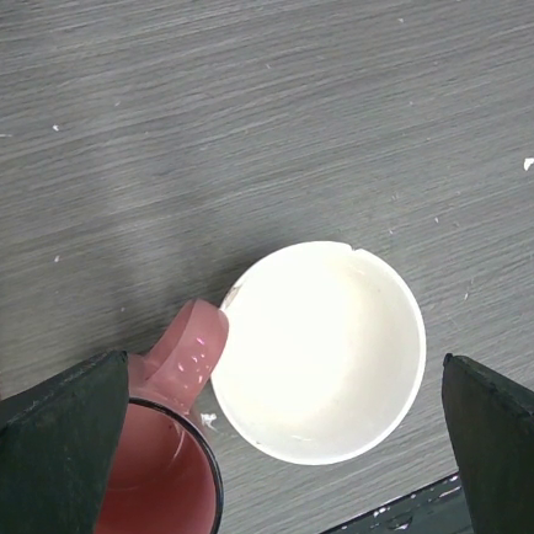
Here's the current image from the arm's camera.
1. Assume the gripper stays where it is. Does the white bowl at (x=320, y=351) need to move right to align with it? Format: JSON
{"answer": false}
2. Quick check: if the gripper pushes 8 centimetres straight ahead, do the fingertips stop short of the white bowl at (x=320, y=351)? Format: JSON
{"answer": true}
